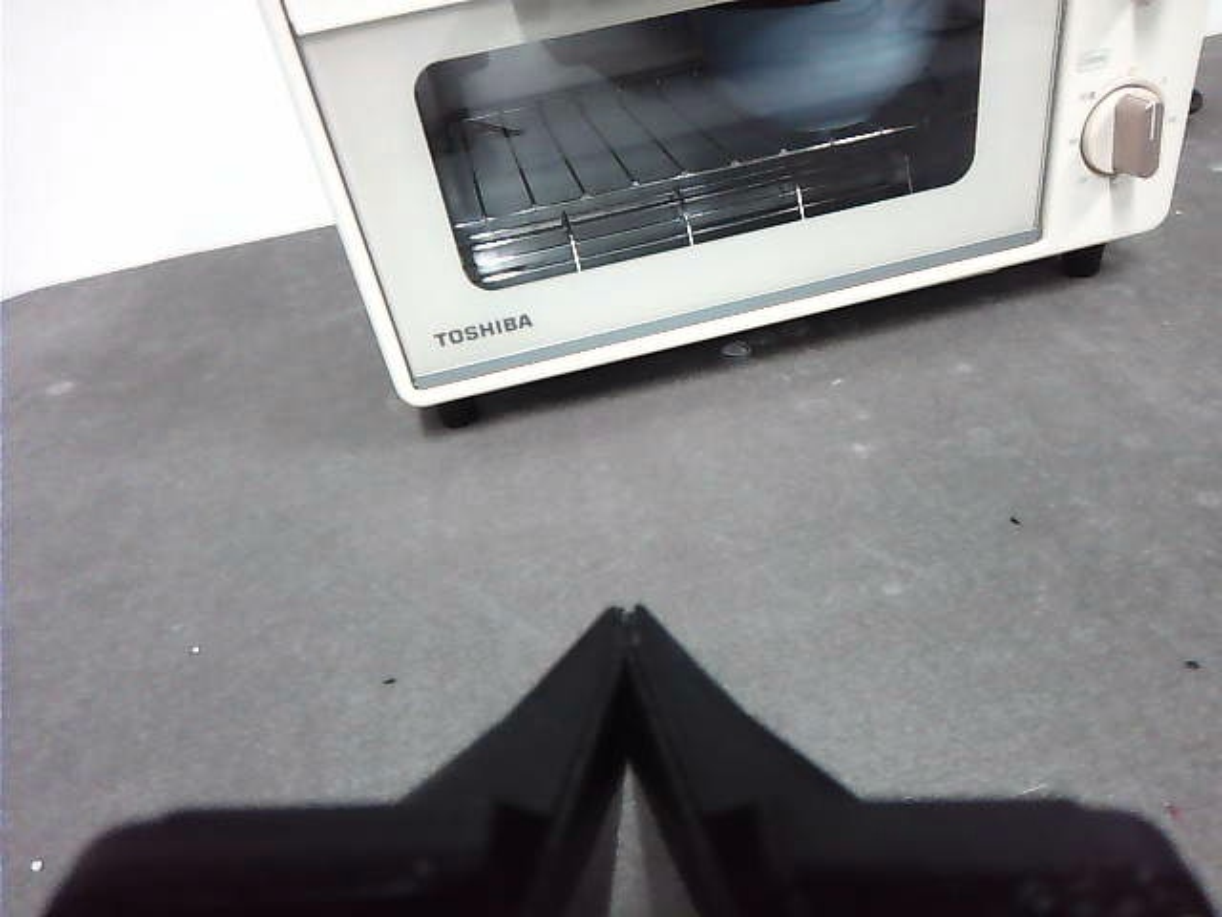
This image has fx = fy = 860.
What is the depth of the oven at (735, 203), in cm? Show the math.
Real size ≈ 36.5 cm
Endpoints: (333, 203), (1169, 203)
Size in pixels = 1169 - 333 = 836 px
Depth = focal length * real size / size in pixels = 860 * 36.5 / 836 = 37.5 cm
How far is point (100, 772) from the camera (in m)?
0.27
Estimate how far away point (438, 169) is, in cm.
32.5
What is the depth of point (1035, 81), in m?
0.35
